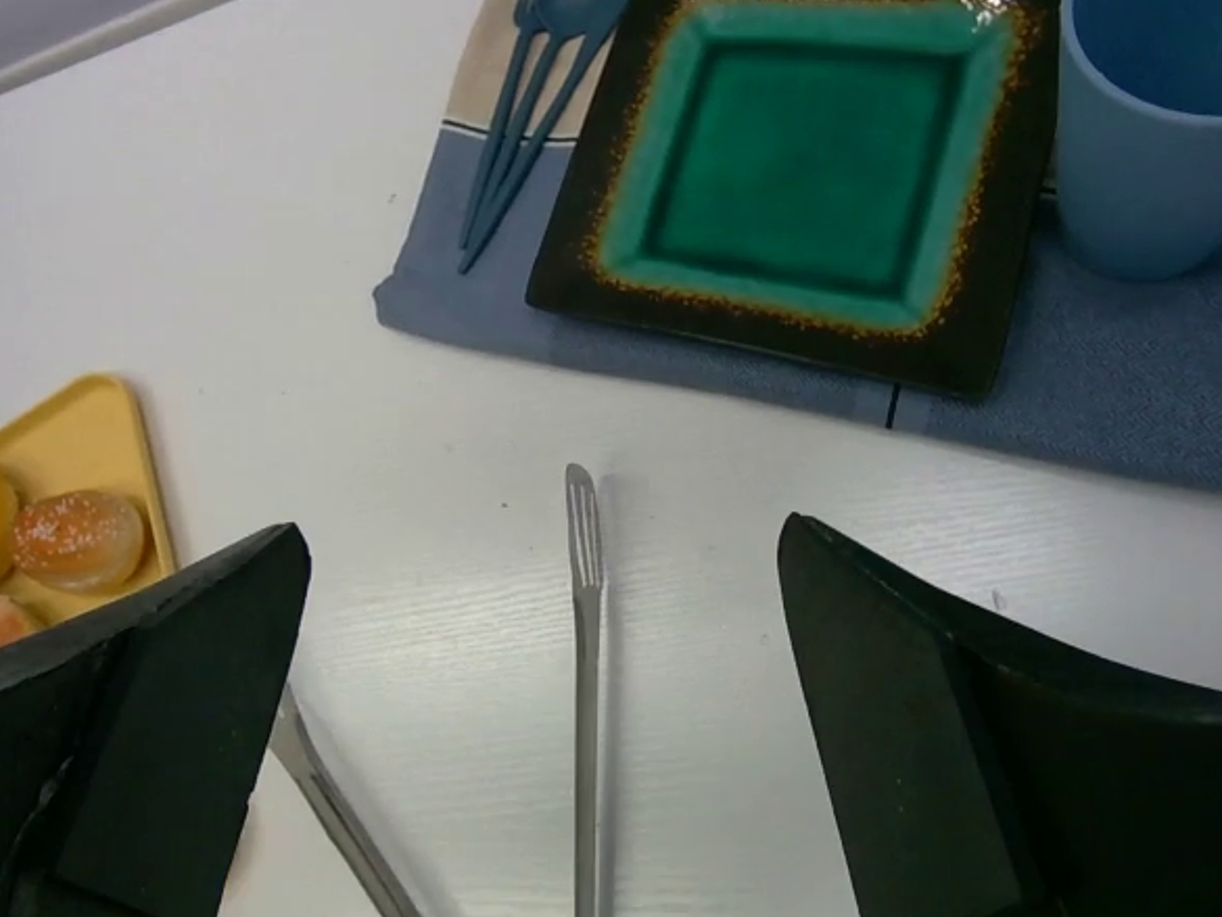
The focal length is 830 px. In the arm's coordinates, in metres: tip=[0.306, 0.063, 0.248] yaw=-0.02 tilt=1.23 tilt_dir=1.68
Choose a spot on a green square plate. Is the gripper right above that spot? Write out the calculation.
Green square plate: at (809, 157)
Spot straight below the gripper: (739, 644)
Gap right in the image ≈ 0.052 m
Gap up in the image ≈ 0.217 m
Image right, in the arm's axes = (cos(yaw), sin(yaw)) = (cos(-0.02), sin(-0.02)) = (1.000, -0.020)
Image up, in the arm's axes = (-sin(yaw), cos(yaw)) = (0.020, 1.000)
Move = gap right * image right + gap up * image up = 0.052 * (1.000, -0.020) + 0.217 * (0.020, 1.000) = (0.056, 0.216) m
Goal = tip + move = (0.306, 0.063) + (0.056, 0.216) = (0.362, 0.279) m
Distance to move = sqrt(0.056^2 + 0.216^2) = 0.223 m
Lined up (within 0.02 m)? 0.223 >= 0.02, so no
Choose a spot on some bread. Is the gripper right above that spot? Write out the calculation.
Bread: at (80, 537)
Spot straight below the gripper: (739, 644)
Gap right in the image ≈ -0.326 m
Gap up in the image ≈ 0.060 m
Image right, in the arm's axes = (cos(yaw), sin(yaw)) = (cos(-0.02), sin(-0.02)) = (1.000, -0.020)
Image up, in the arm's axes = (-sin(yaw), cos(yaw)) = (0.020, 1.000)
Move = gap right * image right + gap up * image up = -0.326 * (1.000, -0.020) + 0.060 * (0.020, 1.000) = (-0.325, 0.067) m
Goal = tip + move = (0.306, 0.063) + (-0.325, 0.067) = (-0.019, 0.130) m
Distance to move = sqrt((-0.325)^2 + 0.067^2) = 0.332 m
Lined up (within 0.02 m)? 0.332 >= 0.02, so no
